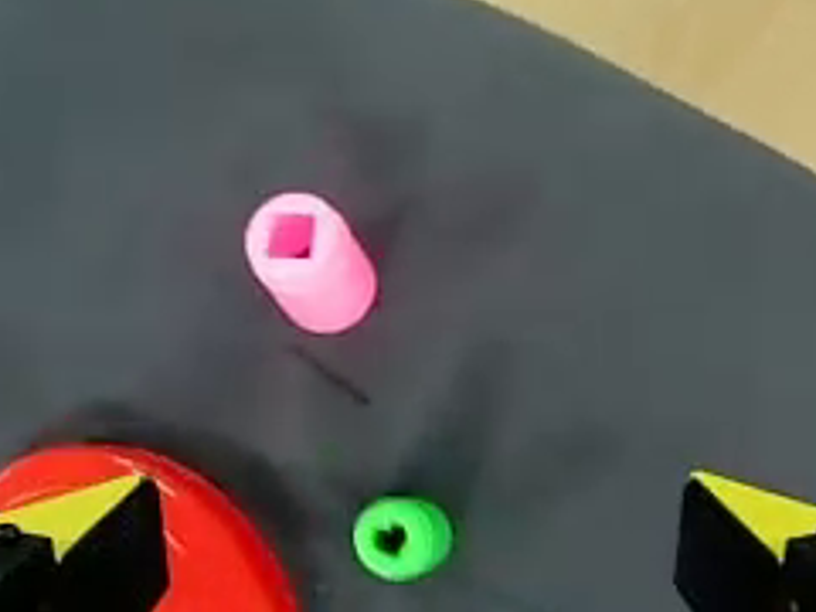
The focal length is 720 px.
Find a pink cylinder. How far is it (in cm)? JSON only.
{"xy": [307, 266], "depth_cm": 24.1}
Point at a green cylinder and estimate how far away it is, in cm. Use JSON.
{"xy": [399, 542], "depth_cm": 21.3}
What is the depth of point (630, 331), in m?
0.273
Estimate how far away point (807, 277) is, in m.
0.272
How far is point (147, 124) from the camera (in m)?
0.336
